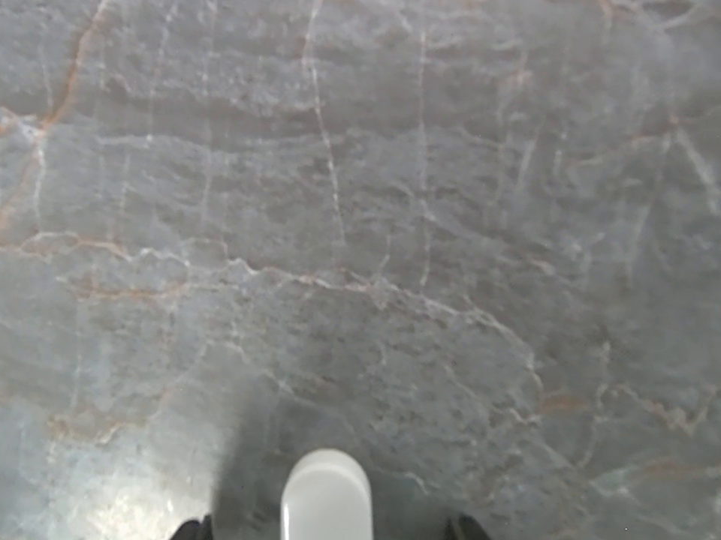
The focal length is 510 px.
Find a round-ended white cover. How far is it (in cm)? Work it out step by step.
Pixel: (324, 493)
Edge pixels: (282, 517), (371, 517)
Apparent size = 371 - 282 = 89 px
Physical size ≈ 1.7 cm
Depth = focal length * physical size / apparent size = 510 * 1.7 / 89 = 9.7 cm
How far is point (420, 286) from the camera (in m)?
0.093
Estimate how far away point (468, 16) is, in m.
0.088
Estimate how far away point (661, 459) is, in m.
0.091
